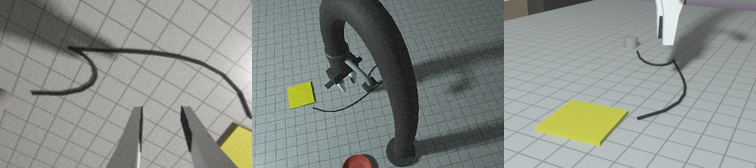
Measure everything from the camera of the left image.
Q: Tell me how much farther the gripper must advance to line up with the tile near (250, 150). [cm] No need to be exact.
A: 6
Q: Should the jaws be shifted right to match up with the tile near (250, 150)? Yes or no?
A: Yes.
